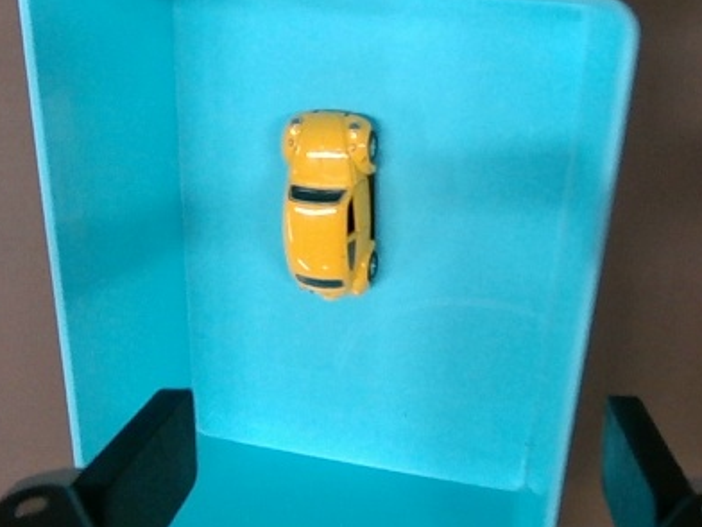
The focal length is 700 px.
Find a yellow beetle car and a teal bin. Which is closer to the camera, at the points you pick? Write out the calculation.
Yellow beetle car: at (328, 146), depth ~ 36.6 cm
Teal bin: at (385, 429), depth ~ 44.2 cm
Compare the depths: 36.6 < 44.2
Answer: yellow beetle car
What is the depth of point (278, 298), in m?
0.425
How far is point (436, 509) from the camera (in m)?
0.424
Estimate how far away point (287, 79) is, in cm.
38.1
